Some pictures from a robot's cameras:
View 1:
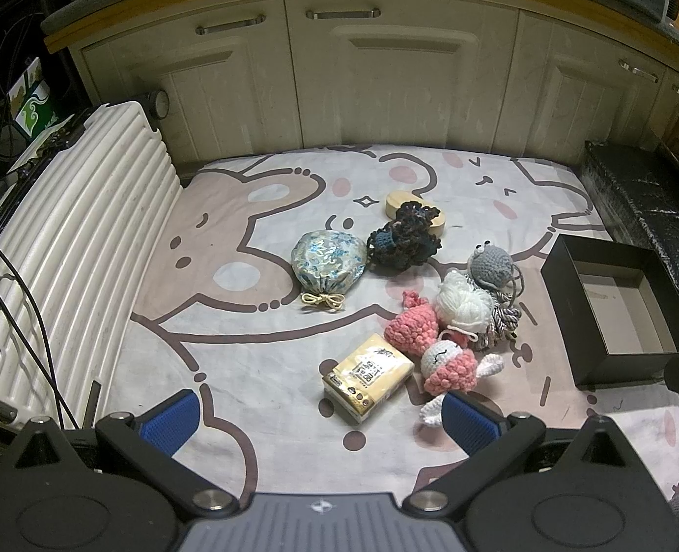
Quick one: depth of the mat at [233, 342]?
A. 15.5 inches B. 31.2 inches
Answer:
A. 15.5 inches
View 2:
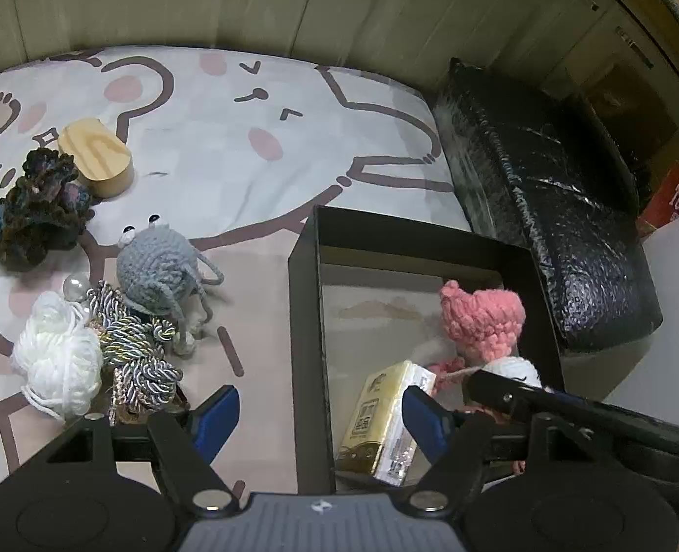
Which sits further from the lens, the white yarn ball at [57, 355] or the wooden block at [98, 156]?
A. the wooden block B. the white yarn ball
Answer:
A. the wooden block
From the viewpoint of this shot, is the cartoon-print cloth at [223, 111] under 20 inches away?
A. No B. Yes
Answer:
B. Yes
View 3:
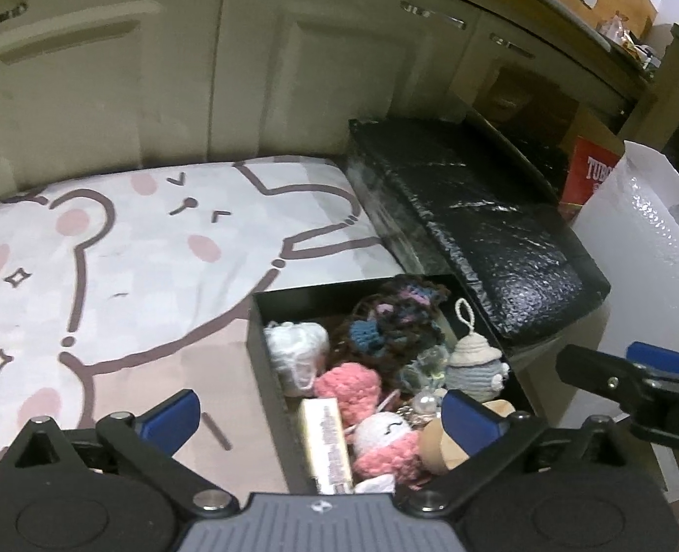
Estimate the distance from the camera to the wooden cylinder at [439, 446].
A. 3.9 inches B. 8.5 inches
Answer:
B. 8.5 inches
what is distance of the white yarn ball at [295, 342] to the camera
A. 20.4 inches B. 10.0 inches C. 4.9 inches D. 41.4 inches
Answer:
B. 10.0 inches
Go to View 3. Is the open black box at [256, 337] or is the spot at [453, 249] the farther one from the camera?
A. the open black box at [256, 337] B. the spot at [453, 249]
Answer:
B. the spot at [453, 249]
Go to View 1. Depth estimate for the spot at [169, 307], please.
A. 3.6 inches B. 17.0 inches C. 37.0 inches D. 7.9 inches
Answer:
B. 17.0 inches
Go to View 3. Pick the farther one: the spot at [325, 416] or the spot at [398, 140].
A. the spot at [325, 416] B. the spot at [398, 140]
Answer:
B. the spot at [398, 140]
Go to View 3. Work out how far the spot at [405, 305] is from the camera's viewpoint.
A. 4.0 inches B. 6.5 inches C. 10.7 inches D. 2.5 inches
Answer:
C. 10.7 inches
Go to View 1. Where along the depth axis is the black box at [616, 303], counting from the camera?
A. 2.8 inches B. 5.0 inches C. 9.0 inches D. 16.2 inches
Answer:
D. 16.2 inches
